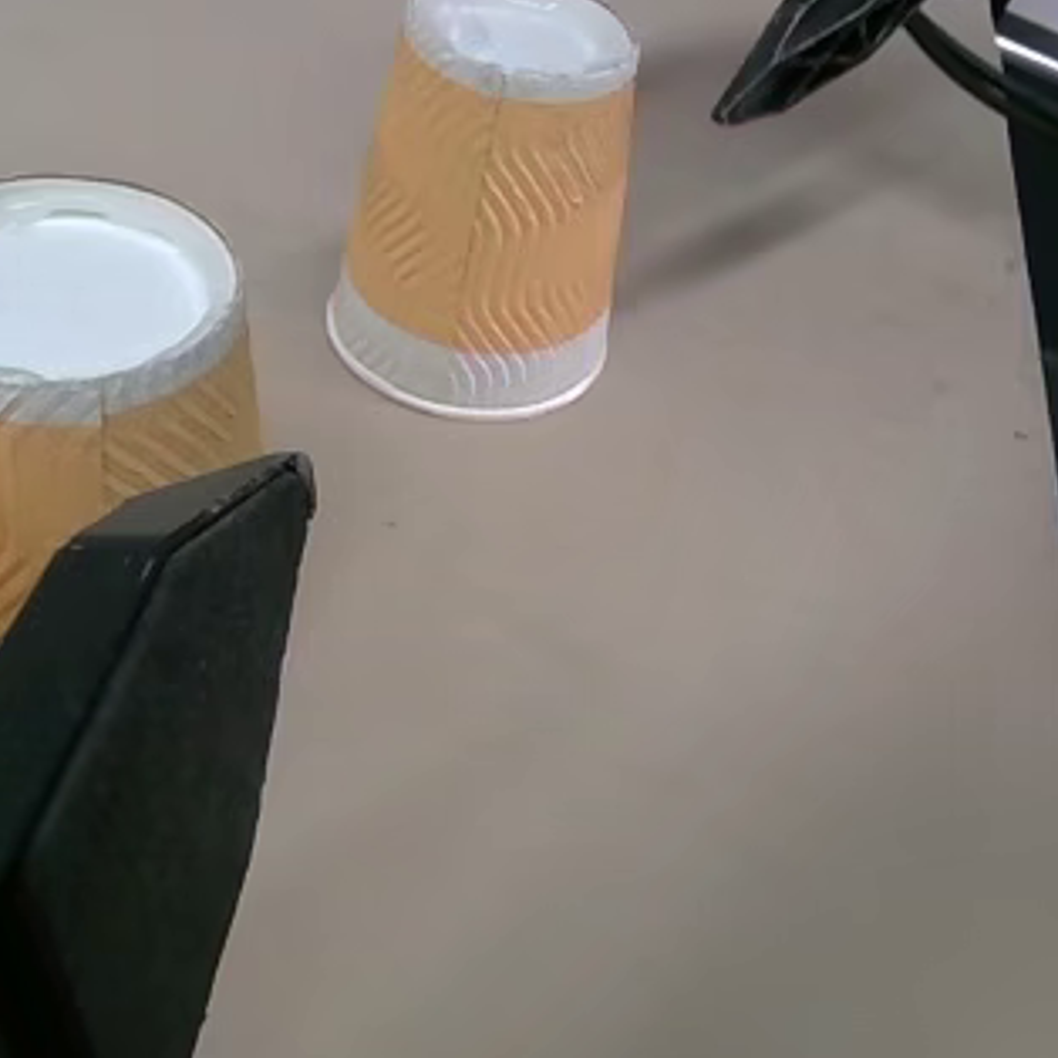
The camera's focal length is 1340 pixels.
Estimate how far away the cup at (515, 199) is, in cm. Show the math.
Real span ≈ 6.4 cm
Opposite edges: (364, 181), (622, 213)
Span in the image = √((622 - 364)² + (213 - 181)²) = 260 px
Distance = focal length × real span / span in the image = 1340 × 6.4 / 260 = 33.0 cm
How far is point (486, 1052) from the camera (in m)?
0.23
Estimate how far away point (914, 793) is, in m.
0.29
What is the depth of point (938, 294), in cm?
44.1
